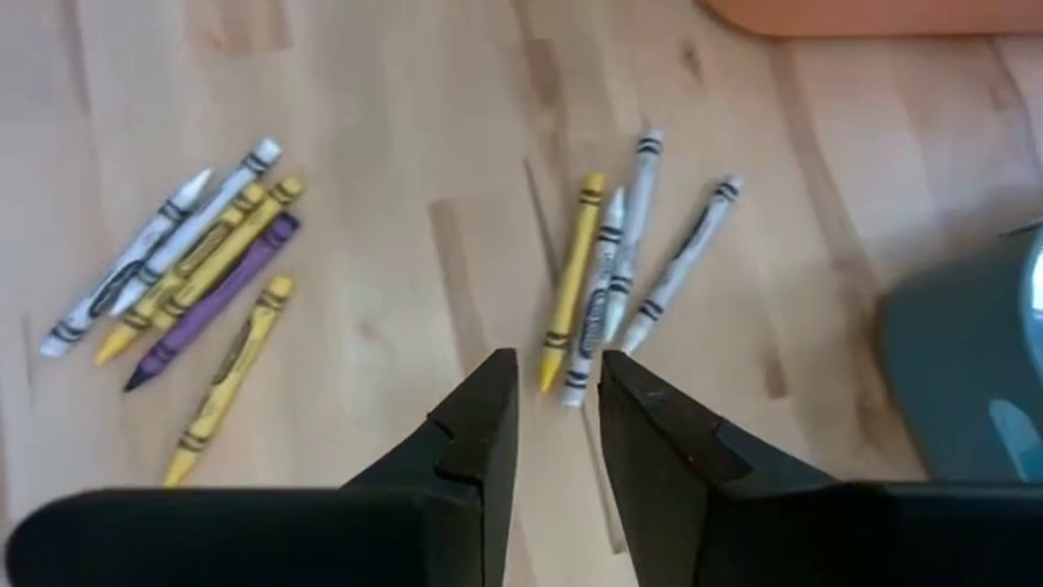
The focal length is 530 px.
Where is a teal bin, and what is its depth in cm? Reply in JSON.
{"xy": [962, 317], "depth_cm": 17.0}
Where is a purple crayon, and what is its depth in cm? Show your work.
Position in the image: (193, 323)
Edge pixels: (129, 390), (294, 218)
Span in the image = √((294 − 129)² + (390 − 218)²) = 238 px
Physical span ≈ 9.1 cm
Depth = focal length × physical span ÷ span in the image = 530 × 9.1 ÷ 238 = 20.3 cm
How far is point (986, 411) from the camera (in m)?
0.166
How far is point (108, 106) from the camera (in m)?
0.220
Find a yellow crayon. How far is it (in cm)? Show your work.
Position in the image: (556, 343)
Edge pixels: (544, 390), (598, 173)
Span in the image = √((598 − 544)² + (390 − 173)²) = 224 px
Physical span ≈ 9.2 cm
Depth = focal length × physical span ÷ span in the image = 530 × 9.2 ÷ 224 = 21.8 cm
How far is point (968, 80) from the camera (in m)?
0.242
